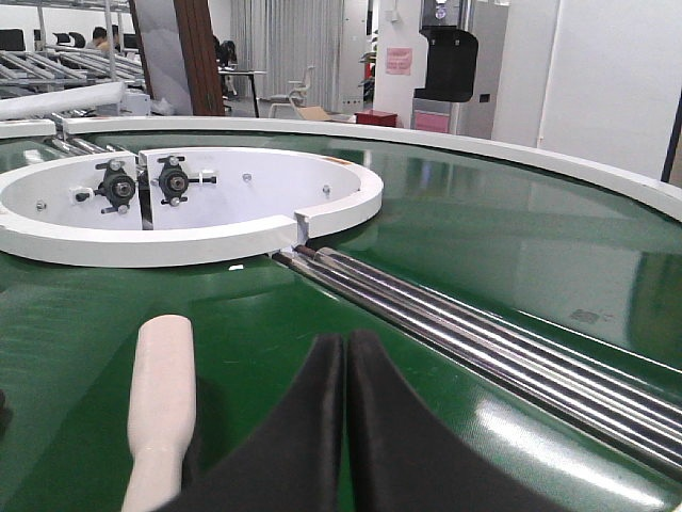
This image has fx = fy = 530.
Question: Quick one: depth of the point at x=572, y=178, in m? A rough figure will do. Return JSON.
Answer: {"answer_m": 1.20}

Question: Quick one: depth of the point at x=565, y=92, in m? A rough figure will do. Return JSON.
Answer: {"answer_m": 3.38}

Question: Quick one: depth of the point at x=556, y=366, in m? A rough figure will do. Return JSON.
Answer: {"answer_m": 0.46}

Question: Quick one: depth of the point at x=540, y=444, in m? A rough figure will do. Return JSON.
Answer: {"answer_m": 0.36}

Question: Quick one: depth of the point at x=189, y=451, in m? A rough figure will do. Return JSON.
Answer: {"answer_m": 0.31}

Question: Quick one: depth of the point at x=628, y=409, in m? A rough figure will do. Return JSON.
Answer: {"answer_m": 0.41}

